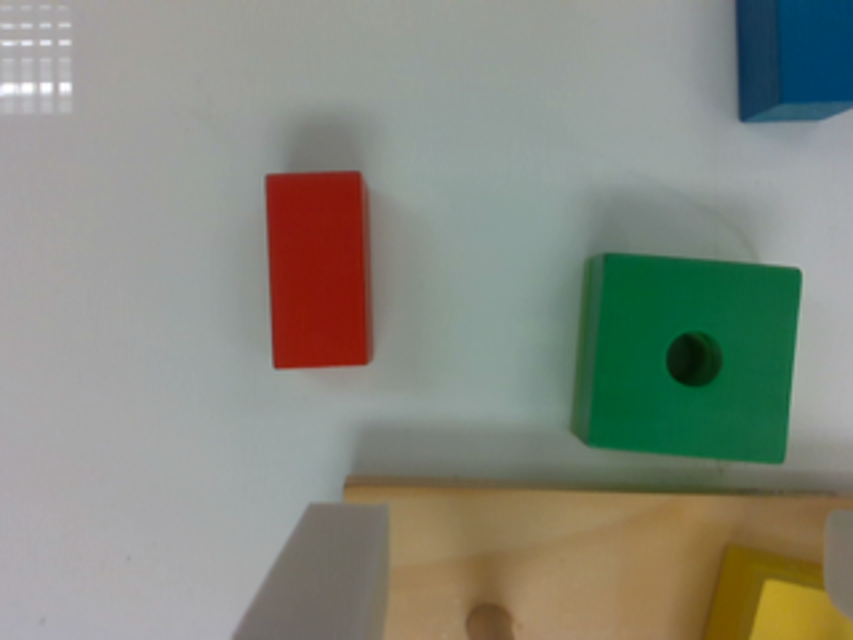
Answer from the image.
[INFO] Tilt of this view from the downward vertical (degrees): 1
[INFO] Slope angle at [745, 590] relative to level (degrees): 87
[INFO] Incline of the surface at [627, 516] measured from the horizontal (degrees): 23
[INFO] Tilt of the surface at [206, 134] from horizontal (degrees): 0
